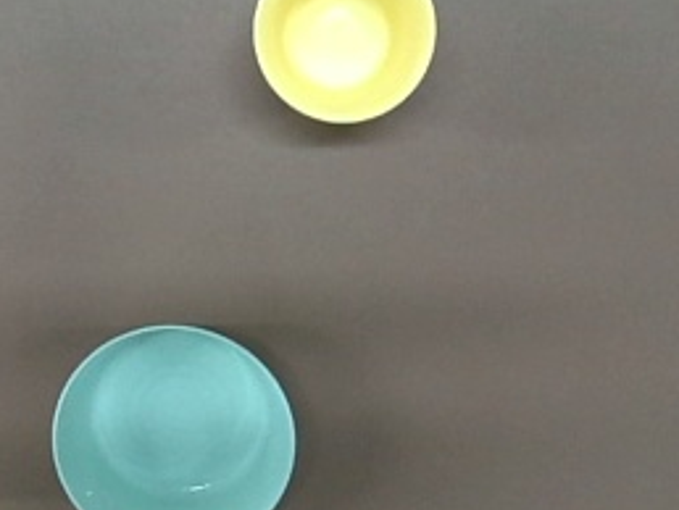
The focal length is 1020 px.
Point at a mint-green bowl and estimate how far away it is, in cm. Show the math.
Pixel: (169, 432)
Opposite edges: (53, 441), (293, 441)
Apparent span = 293 - 53 = 240 px
Actual span ~ 12.2 cm
Depth = focal length * actual span / apparent span = 1020 * 12.2 / 240 = 51.9 cm
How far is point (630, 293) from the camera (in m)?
0.528
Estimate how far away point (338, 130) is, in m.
0.515
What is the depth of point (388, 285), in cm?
52.9
